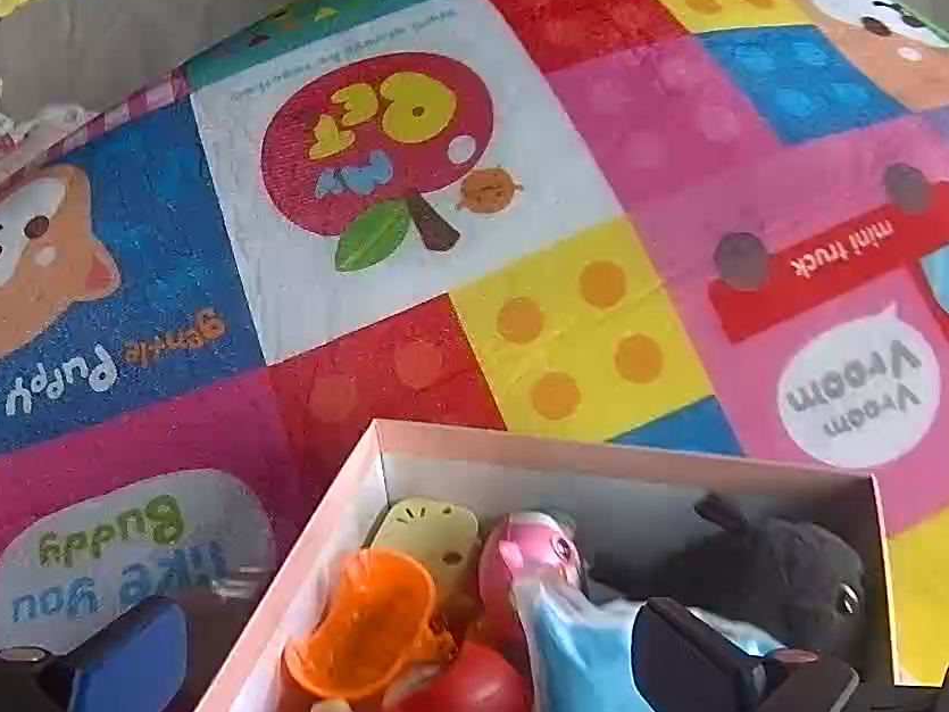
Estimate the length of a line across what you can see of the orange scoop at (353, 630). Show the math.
True span ≈ 5.8 cm
Endpoints: (286, 666), (434, 587)
Span in pixels = √((434 - 286)² + (666 - 587)²) = 168 px
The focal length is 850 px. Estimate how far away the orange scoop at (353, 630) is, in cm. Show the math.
Distance = focal length × true span / span in pixels = 850 × 5.8 / 168 = 29.3 cm
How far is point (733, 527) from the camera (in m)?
0.260
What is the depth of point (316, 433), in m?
0.411
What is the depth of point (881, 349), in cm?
37.5
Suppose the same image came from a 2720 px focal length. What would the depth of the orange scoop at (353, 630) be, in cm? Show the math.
Distance = focal length × true span / span in pixels = 2720 × 5.8 / 168 = 93.9 cm
